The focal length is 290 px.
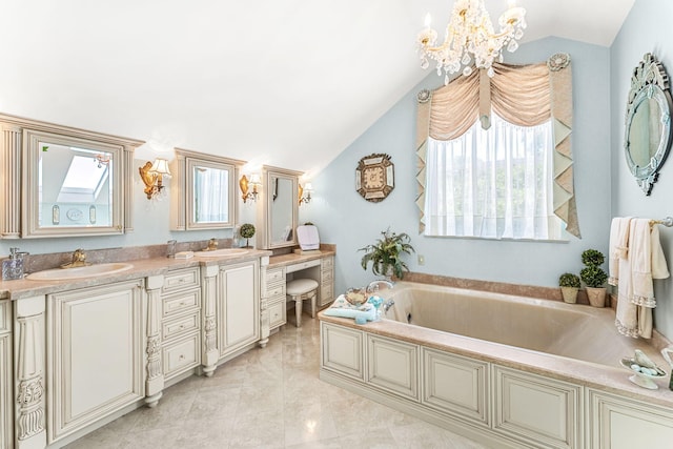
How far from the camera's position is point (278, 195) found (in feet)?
12.4

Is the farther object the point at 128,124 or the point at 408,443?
the point at 128,124

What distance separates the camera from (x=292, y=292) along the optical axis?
3.38 m

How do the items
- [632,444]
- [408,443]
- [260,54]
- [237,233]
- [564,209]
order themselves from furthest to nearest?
[237,233] → [564,209] → [260,54] → [408,443] → [632,444]

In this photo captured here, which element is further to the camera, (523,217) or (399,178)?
(399,178)

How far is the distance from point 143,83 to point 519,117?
10.2 feet

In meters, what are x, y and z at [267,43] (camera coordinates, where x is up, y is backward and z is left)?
(1.31, -2.12, 0.50)

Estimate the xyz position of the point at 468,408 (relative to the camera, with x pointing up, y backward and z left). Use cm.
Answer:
(-112, -177, -80)

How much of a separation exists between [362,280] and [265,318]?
4.57 ft

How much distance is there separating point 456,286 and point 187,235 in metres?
2.84

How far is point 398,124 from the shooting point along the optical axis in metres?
3.56

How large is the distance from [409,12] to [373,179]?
178 cm

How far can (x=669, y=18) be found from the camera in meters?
1.51

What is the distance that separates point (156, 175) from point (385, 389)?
2.54 metres

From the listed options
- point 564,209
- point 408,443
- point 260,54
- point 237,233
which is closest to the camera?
point 408,443

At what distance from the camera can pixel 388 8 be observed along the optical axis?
229 centimetres

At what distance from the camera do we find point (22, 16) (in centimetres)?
139

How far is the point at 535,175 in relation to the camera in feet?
8.89

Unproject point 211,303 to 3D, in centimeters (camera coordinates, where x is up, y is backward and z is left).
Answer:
(-67, -248, 106)

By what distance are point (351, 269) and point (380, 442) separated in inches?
91.8

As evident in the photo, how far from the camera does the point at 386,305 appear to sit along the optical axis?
2.64m

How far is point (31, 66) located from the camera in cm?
160

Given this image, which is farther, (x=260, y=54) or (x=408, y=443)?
(x=260, y=54)
